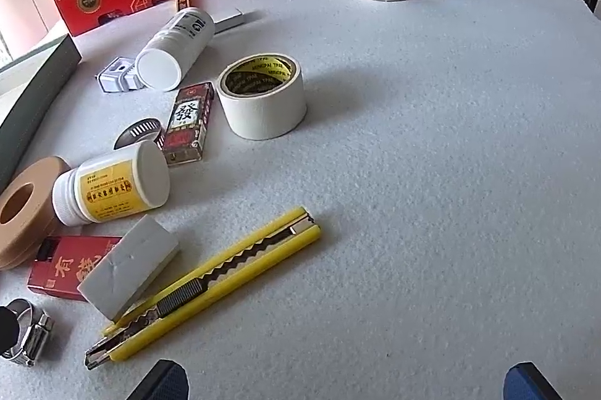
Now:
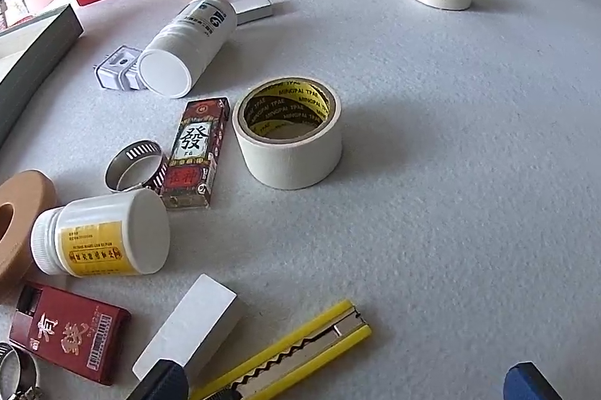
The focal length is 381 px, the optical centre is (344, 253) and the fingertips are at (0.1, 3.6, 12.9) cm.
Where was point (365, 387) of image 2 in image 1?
[338, 271]
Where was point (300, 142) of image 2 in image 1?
[269, 94]
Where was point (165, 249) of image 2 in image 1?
[167, 189]
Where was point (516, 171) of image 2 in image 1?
[455, 107]
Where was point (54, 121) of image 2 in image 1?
[63, 127]
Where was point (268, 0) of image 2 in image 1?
[239, 11]
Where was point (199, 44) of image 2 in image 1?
[185, 44]
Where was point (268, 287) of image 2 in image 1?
[251, 208]
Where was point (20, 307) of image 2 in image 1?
[39, 257]
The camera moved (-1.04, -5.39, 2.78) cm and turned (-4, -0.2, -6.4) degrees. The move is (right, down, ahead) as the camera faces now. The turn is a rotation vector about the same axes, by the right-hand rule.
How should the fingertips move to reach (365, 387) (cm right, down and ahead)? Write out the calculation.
Same point in image 1: (338, 271)
Lens distortion: small
With the camera's turn undone = (338, 271) rotated by (4, 0.2, 6.4) degrees = (339, 244)
Disparity in y = 244 - 387 = -143 px
Pixels from centre = 244 - 253 = -9 px
Depth = (focal length * move down - pixels from centre * move ahead) / disparity = (381 * (-5.39) - (-9) * 2.78) / (-143) = (-2053.59 - (-25.02)) / (-143) = -2028.57 / (-143) = 14.2 cm
Right of the camera: about 0.8 cm
Down from the camera: about 5.2 cm
From the fingertips = (right, down, depth) - fingertips = (0.8, 5.2, 14.2) - (0.1, 3.6, 12.9) = (0.7, 1.6, 1.3) cm
Between the fingers? maybe
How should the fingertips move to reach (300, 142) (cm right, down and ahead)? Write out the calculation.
Same point in image 1: (269, 94)
Lens distortion: too large to triangulate
Estimated depth: about 14.7 cm
Right of the camera = (x - centre x) * depth / focal length = (300 - 344) * 14.7 / 381 = -1.7 cm
Down from the camera = (y - centre y) * depth / focal length = (142 - 253) * 14.7 / 381 = -4.3 cm
From the fingertips = (right, down, depth) - fingertips = (-1.7, -4.3, 14.7) - (0.1, 3.6, 12.9) = (-1.8, -7.9, 1.8) cm
Between the fingers? no
